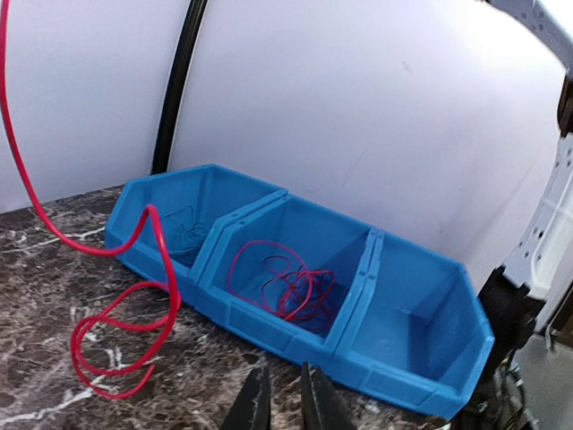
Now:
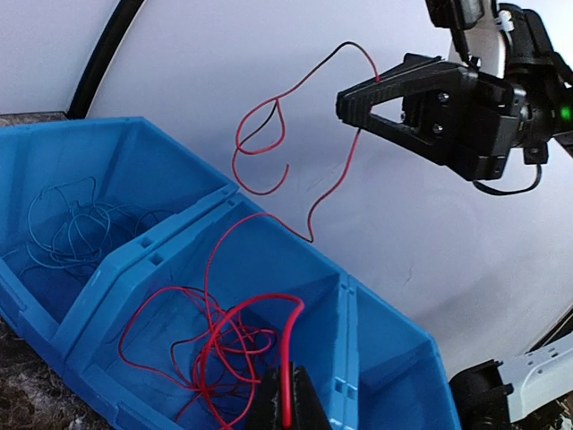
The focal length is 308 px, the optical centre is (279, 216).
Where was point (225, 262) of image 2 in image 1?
[292, 243]
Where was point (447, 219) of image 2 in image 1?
[453, 173]
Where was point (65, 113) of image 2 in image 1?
hidden
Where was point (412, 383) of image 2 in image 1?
[450, 300]
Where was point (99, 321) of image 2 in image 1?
[216, 254]
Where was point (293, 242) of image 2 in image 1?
[332, 215]
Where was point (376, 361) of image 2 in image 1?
[422, 294]
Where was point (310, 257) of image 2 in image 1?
[347, 222]
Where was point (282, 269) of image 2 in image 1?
[331, 236]
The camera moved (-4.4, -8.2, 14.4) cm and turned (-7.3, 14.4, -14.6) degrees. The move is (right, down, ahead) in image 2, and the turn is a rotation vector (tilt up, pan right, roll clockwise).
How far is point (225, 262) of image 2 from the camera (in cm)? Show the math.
In image 1: (292, 243)
Lens distortion: small
Corrected for the turn = (292, 243) rotated by (7.3, -14.4, 14.6) degrees = (212, 197)
Parallax in y = 197 - 262 = -65 px
Pixels from centre = 197 - 216 = -19 px
Depth = (focal length · move down - pixels from centre · move ahead) / parallax = (308 · (-8.2) - (-19) · 14.4) / (-65) = (-2525.6 - (-273.6)) / (-65) = -2252 / (-65) = 34.6 cm
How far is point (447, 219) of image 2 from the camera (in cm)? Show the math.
In image 1: (453, 173)
Lens distortion: too large to triangulate
Depth ≈ 41.5 cm
